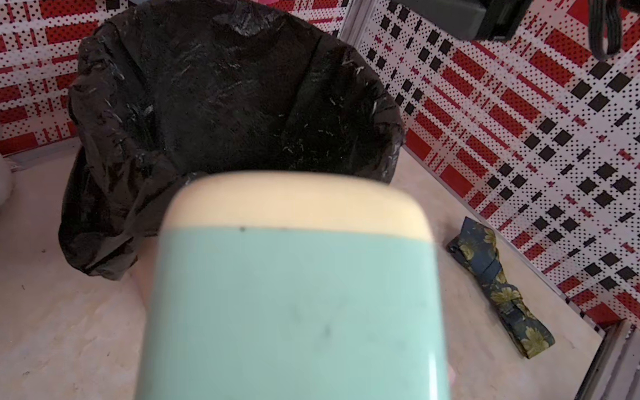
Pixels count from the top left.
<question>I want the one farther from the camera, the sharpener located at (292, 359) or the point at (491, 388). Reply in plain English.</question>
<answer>Between the sharpener located at (292, 359) and the point at (491, 388), the one lying at greater depth is the point at (491, 388).</answer>
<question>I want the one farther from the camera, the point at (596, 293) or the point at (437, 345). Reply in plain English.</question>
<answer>Between the point at (596, 293) and the point at (437, 345), the one lying at greater depth is the point at (596, 293).</answer>
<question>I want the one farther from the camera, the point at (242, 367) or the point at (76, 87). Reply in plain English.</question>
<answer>Between the point at (242, 367) and the point at (76, 87), the one lying at greater depth is the point at (76, 87).</answer>
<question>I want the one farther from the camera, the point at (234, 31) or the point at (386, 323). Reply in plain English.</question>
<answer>Between the point at (234, 31) and the point at (386, 323), the one lying at greater depth is the point at (234, 31).</answer>
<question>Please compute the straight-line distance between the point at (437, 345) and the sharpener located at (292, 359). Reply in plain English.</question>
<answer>Going straight from the point at (437, 345) to the sharpener located at (292, 359) covers 0.024m.</answer>
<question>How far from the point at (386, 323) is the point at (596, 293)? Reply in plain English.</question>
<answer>The straight-line distance between the point at (596, 293) and the point at (386, 323) is 0.843m.</answer>
